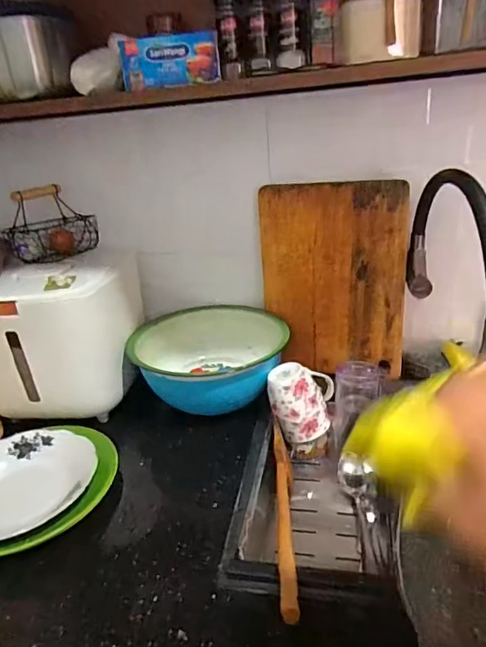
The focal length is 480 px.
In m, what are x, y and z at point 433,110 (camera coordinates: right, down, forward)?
(0.299, -0.335, 0.757)

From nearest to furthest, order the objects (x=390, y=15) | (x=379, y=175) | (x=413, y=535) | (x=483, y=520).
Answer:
(x=483, y=520), (x=413, y=535), (x=390, y=15), (x=379, y=175)

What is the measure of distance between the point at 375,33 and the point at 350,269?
0.35 meters

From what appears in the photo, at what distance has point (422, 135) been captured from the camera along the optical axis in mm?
780

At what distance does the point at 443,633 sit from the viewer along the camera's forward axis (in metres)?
0.29

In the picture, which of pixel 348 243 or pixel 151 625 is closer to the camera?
pixel 151 625

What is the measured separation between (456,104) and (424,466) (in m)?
0.68

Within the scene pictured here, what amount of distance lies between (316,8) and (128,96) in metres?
0.29

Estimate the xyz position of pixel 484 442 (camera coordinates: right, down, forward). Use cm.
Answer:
(12.0, 5.9, 23.9)

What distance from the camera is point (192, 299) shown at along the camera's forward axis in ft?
3.14

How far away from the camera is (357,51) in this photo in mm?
629

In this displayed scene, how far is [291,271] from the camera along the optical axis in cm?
85.8

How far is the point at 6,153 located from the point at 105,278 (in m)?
0.50

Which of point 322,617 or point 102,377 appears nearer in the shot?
point 322,617

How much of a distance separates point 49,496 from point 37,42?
658 millimetres

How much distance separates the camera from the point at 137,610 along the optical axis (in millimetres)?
512

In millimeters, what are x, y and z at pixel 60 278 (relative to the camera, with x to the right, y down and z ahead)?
(-282, -70, 741)

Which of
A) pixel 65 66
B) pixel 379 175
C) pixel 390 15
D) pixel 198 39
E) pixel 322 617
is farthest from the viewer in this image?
pixel 379 175

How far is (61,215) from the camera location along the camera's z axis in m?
0.89

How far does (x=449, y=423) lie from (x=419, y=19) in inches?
22.63

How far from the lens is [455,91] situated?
0.73 m

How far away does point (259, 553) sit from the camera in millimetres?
626

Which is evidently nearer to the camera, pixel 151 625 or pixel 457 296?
pixel 151 625
